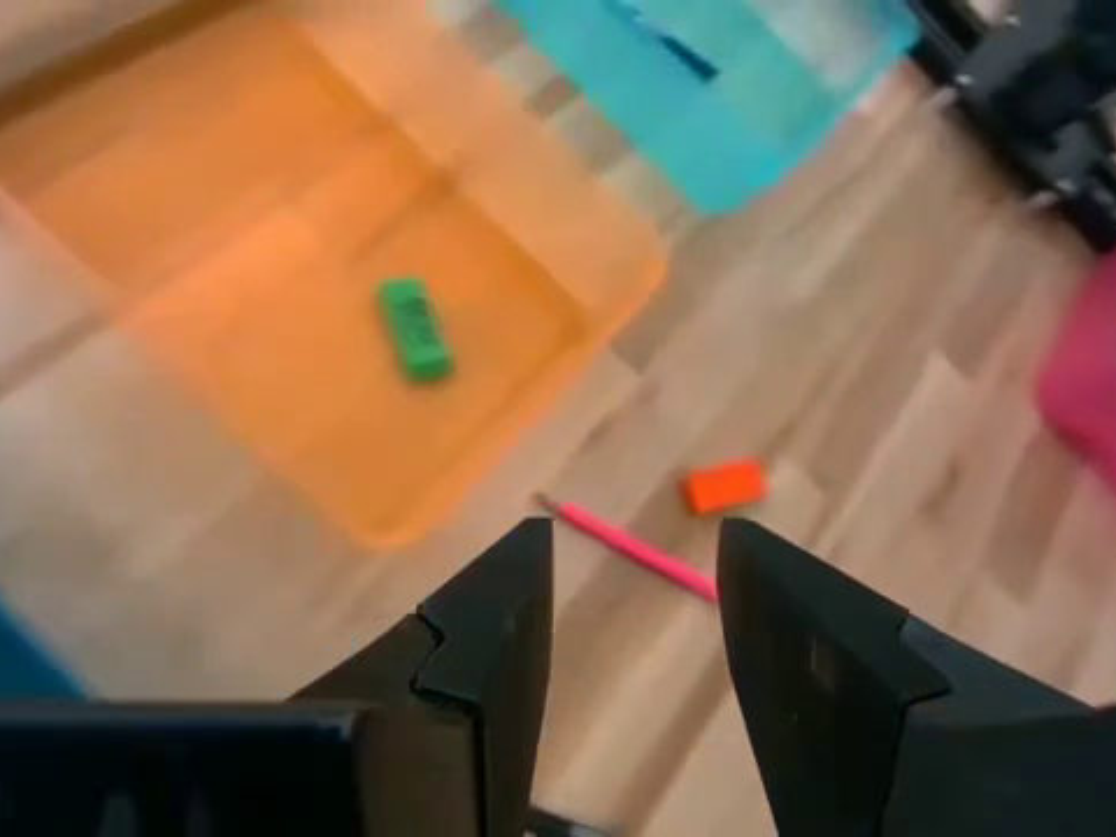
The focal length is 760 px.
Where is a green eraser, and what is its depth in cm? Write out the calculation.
Location: (421, 347)
Edge pixels: (395, 280), (434, 380)
Size in pixels = sqrt((434 - 395)**2 + (380 - 280)**2) = 107 px
Actual size ~ 5.0 cm
Depth = focal length * actual size / size in pixels = 760 * 5.0 / 107 = 35.5 cm
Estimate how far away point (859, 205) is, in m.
0.496
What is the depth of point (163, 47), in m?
0.352
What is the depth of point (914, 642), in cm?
7.0
